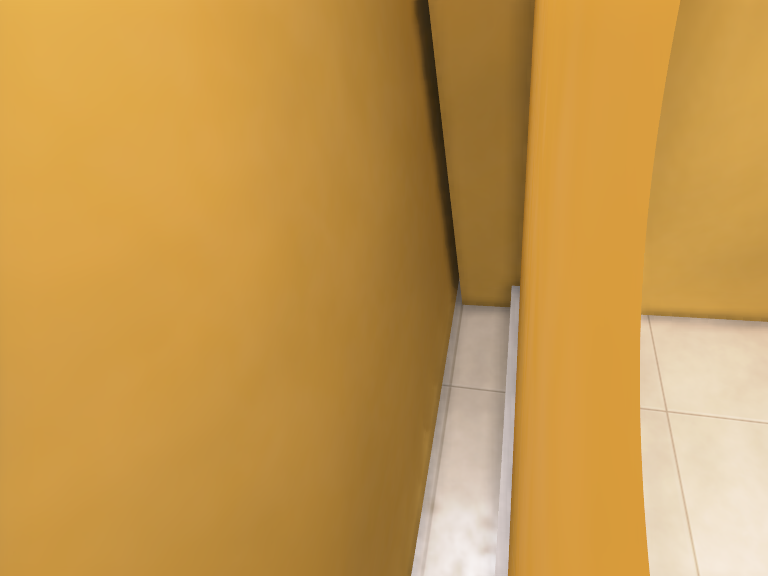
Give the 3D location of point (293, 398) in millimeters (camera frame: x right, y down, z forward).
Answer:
(-72, 88, 326)

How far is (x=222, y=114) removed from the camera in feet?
0.773

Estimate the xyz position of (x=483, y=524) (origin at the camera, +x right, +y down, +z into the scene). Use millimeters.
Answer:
(192, 456, 794)

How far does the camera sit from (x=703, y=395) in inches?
33.94

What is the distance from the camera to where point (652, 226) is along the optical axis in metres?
0.815

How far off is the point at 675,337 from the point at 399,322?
742 mm

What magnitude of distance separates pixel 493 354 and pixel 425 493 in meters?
0.365

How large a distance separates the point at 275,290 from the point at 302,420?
0.388 ft

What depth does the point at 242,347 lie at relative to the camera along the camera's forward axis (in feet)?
0.861

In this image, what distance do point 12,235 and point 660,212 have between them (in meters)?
0.930

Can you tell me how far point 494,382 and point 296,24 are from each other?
858mm

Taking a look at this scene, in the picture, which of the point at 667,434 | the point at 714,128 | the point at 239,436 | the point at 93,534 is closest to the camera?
the point at 93,534

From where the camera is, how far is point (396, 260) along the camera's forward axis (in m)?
0.583

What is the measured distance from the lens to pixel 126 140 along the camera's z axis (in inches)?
7.07

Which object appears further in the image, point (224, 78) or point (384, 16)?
point (384, 16)

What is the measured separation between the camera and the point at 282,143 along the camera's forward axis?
0.295 meters

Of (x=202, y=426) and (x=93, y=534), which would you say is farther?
(x=202, y=426)

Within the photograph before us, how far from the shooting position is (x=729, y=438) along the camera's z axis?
2.629 ft

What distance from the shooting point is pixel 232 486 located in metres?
0.259

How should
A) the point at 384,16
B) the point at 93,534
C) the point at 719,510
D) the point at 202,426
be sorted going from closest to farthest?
the point at 93,534 < the point at 202,426 < the point at 384,16 < the point at 719,510

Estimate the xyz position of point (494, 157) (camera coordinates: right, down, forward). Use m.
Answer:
(0.209, -0.247, 0.780)

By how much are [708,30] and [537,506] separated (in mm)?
751

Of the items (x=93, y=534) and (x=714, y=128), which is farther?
(x=714, y=128)
